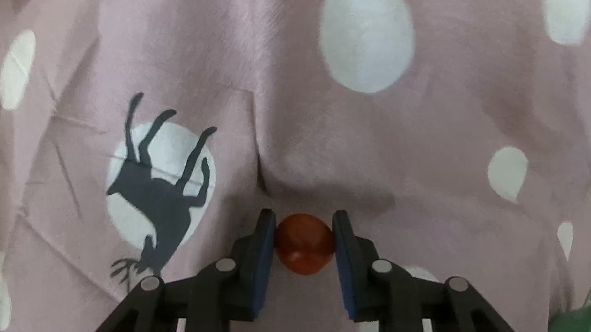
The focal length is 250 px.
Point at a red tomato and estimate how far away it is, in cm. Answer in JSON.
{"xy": [305, 246], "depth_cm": 11.0}
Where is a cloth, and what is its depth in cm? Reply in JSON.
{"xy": [420, 60], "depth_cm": 15.0}
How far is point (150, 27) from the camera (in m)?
0.103
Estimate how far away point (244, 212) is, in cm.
11.0
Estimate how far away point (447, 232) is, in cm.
15.1
